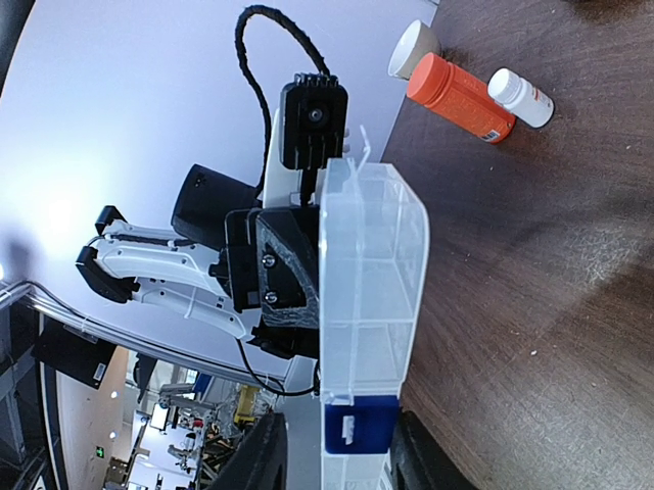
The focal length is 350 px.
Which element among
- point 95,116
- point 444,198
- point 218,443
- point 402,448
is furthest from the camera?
point 218,443

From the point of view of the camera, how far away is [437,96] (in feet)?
0.953

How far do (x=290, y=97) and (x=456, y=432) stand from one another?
28.2 cm

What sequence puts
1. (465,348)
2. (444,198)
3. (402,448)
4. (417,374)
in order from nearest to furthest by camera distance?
(402,448) < (465,348) < (417,374) < (444,198)

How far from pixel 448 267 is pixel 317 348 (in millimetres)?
274

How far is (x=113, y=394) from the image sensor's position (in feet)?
12.819

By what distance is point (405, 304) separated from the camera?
0.075 metres

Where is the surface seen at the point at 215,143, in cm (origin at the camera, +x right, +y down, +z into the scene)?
(-23.9, -20.4, 66.4)

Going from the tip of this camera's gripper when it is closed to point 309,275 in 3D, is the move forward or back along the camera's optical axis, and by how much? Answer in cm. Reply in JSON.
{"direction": "forward", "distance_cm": 5.2}

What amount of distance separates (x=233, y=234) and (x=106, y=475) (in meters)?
6.239

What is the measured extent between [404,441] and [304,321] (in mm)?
85

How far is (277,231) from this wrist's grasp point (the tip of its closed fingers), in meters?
0.103

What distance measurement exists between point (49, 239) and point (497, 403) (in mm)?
898

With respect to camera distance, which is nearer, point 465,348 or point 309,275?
point 309,275

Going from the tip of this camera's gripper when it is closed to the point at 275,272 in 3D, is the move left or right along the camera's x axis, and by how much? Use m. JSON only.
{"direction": "left", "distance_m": 0.032}

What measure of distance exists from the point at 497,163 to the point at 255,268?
0.855 ft

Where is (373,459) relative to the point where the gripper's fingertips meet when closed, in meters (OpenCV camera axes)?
(0.011, 0.014, 0.002)

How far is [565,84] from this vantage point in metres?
0.242

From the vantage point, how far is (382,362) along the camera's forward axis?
0.263 ft

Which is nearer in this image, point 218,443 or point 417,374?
point 417,374

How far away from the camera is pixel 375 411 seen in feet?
0.272

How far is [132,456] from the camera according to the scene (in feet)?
9.551

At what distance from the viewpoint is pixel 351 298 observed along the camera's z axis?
0.243 feet

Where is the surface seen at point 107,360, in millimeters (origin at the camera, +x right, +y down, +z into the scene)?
(-615, 324, 777)

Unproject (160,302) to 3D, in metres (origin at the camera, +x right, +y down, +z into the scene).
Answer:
(-0.239, 0.084, 0.441)

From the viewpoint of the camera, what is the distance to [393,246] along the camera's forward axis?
0.231 feet

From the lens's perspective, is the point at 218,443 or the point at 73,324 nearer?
the point at 73,324
